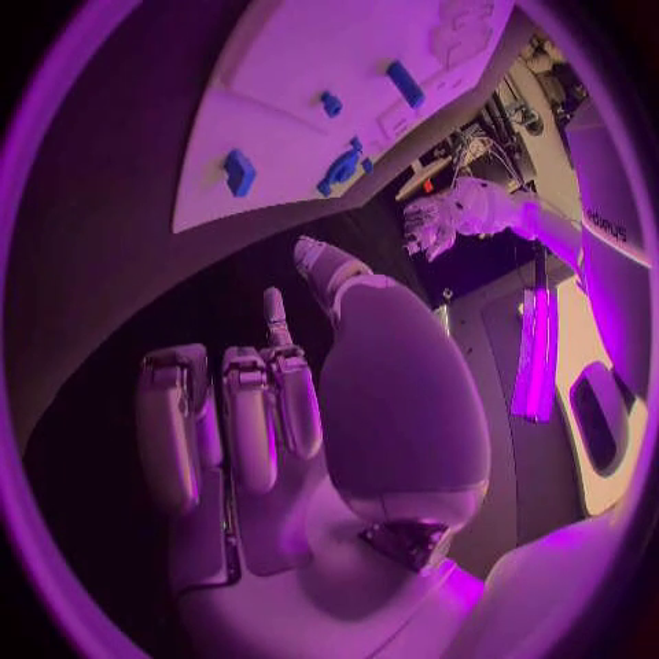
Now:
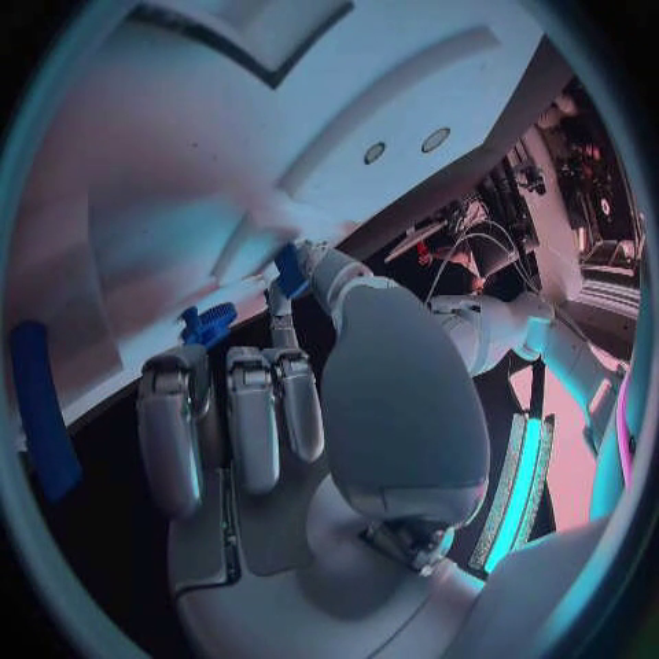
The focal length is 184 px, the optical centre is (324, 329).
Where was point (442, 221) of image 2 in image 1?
[446, 157]
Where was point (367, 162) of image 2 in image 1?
[437, 90]
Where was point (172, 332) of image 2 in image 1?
[333, 156]
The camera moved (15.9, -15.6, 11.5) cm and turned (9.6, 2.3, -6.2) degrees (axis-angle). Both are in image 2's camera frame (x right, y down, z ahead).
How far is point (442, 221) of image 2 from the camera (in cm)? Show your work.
Same point in image 1: (446, 157)
Lens distortion: too large to triangulate
Depth by eye ≈ 116.4 cm
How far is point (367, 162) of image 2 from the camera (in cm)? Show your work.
Same point in image 1: (437, 90)
Lens distortion: too large to triangulate
Depth by eye ≈ 7.9 cm
